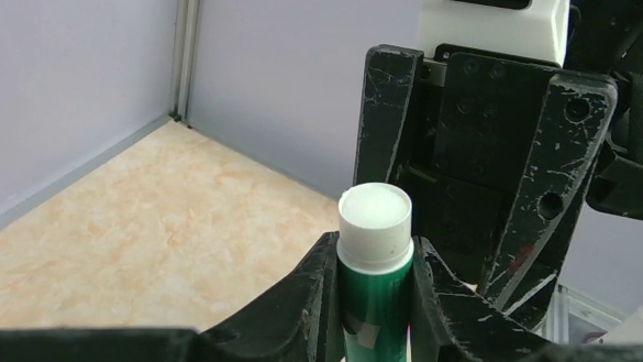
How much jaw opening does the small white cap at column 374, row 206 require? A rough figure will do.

16mm

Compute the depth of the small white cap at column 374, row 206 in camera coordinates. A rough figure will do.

112mm

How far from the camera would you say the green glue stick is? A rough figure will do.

109mm

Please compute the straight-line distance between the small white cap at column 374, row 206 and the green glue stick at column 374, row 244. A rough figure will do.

9mm

